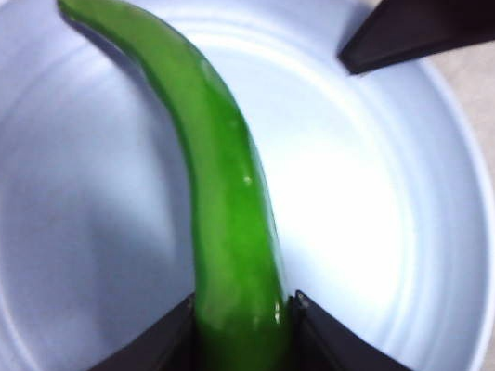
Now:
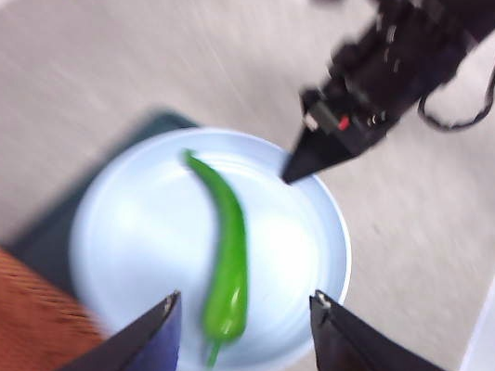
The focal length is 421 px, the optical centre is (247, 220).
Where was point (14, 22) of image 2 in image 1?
out of view
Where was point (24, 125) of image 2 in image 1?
out of view
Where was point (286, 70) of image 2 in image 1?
out of view
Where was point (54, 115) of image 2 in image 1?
out of view
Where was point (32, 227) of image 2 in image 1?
out of view
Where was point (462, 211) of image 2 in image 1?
out of view
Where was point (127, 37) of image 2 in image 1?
out of view
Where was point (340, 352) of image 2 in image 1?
on the gripper
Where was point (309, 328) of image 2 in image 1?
on the gripper
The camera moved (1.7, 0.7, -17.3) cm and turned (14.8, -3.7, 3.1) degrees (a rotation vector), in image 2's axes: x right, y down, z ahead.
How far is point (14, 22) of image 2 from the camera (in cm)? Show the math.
Same point in image 1: out of view, so can't triangulate
Estimated depth ≈ 60.9 cm
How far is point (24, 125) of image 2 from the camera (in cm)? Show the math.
Same point in image 1: out of view, so can't triangulate
Estimated depth ≈ 51.4 cm
